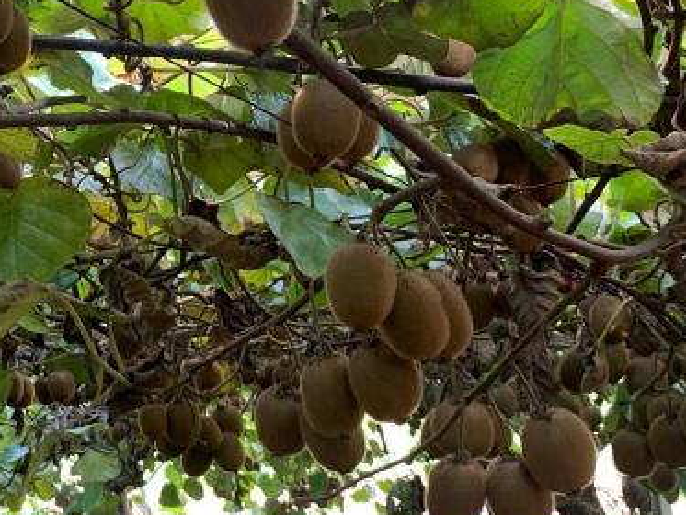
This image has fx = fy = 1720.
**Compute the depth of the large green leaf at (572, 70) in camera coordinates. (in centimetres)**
110.2

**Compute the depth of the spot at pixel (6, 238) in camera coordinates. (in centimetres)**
127.1

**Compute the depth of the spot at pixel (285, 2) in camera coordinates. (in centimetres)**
86.3

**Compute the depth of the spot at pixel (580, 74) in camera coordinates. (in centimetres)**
109.7

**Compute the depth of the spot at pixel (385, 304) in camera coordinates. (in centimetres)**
110.8

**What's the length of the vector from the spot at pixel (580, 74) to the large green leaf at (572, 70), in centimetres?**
0.7

